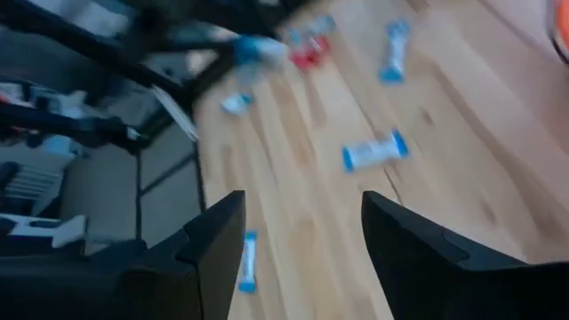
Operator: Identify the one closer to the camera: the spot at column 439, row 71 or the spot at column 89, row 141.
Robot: spot at column 439, row 71
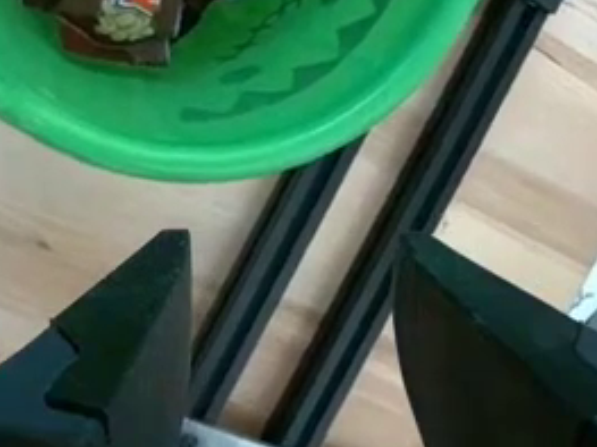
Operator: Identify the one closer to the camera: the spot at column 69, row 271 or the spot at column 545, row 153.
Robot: spot at column 69, row 271
